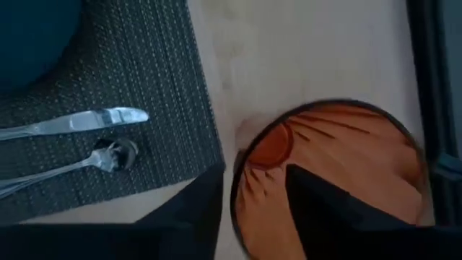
1. How far is the orange cup at (339, 166) laterally from where the fingertips are?
A. right: 11.2 centimeters B. left: 11.2 centimeters
A
2. Along the gripper's forward direction, how far do the fingertips have left to the orange cup at (339, 166)?
A. 25.7 centimeters B. 14.0 centimeters
B
